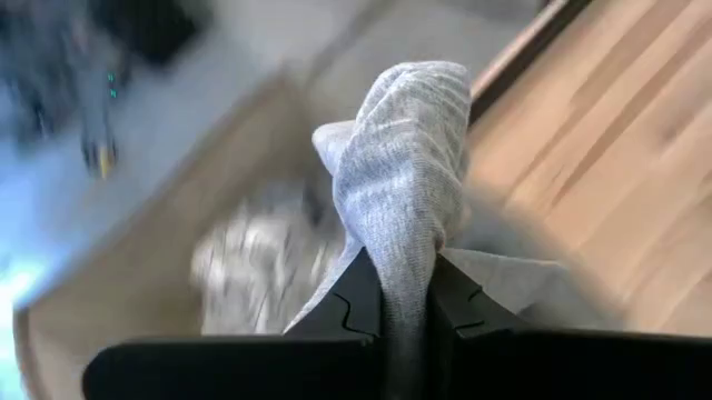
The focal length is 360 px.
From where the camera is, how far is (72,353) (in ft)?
1.060

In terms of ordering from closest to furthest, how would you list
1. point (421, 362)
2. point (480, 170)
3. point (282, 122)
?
1. point (421, 362)
2. point (282, 122)
3. point (480, 170)

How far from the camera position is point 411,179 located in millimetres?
97

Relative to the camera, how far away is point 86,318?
1.026 feet

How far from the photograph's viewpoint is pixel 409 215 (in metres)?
0.091

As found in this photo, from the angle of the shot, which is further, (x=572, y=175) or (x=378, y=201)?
(x=572, y=175)

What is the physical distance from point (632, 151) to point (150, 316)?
0.539 m

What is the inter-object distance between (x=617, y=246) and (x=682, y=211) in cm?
7.0

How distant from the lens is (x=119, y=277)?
30.9 cm

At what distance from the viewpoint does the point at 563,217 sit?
40.2cm

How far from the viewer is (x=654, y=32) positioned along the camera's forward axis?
1.473 feet

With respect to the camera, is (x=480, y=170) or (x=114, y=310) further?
(x=480, y=170)

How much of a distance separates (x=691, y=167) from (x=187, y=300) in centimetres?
53.7

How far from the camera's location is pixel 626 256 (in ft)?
1.195

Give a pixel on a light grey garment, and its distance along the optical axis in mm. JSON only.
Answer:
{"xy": [403, 179], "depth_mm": 98}

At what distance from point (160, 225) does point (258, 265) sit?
89 mm

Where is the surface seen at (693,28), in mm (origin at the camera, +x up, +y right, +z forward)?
(212, 406, 434)

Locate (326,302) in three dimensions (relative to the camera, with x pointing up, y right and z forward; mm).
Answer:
(-20, -6, 71)
